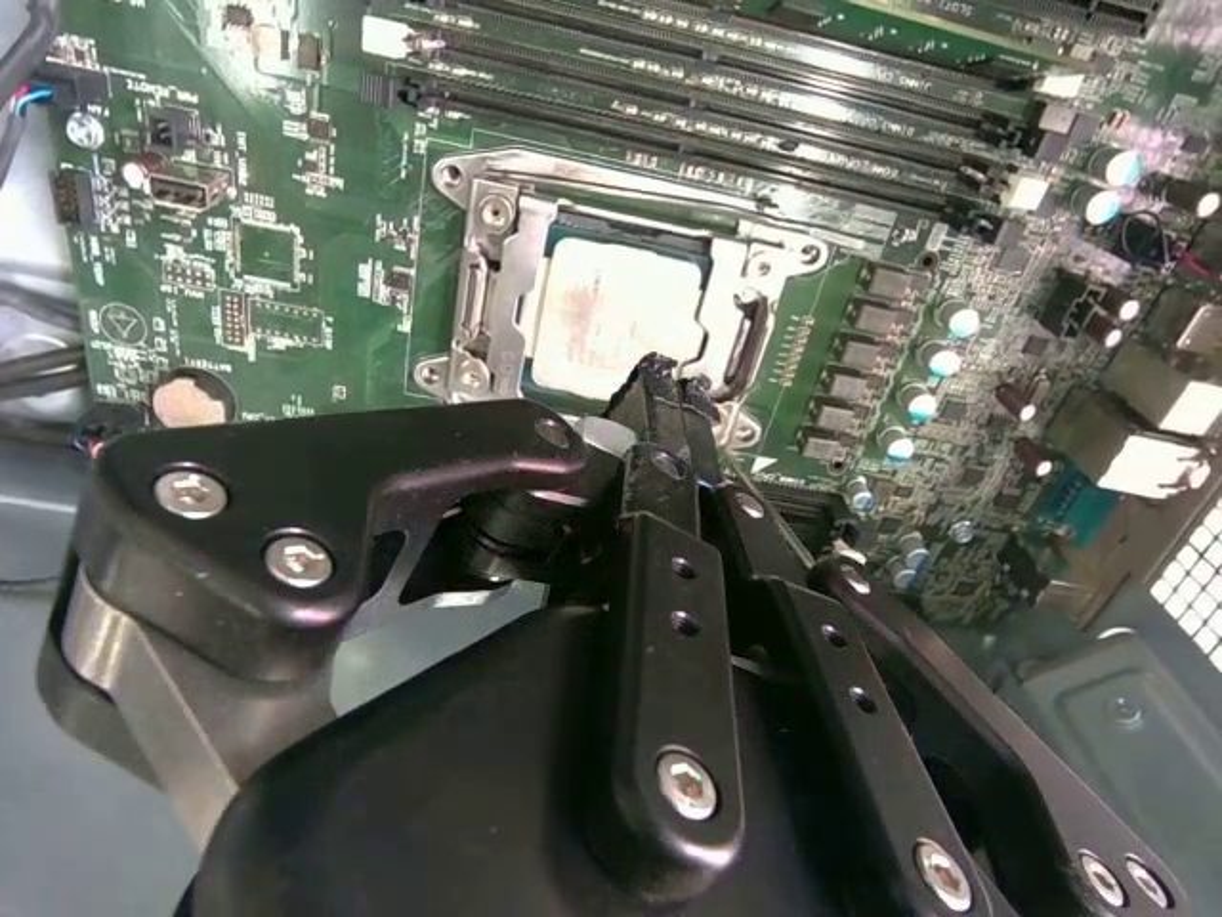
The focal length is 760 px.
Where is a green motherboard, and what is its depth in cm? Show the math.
Location: (902, 220)
Edges: (84, 310), (1209, 310)
Size in the image = 1209 − 84 = 1125 px
Actual size ≈ 29.8 cm
Depth = focal length × actual size / size in the image = 760 × 29.8 / 1125 = 20.1 cm
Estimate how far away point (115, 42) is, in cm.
17.1
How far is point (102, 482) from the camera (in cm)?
6.6
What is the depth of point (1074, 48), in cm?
17.2
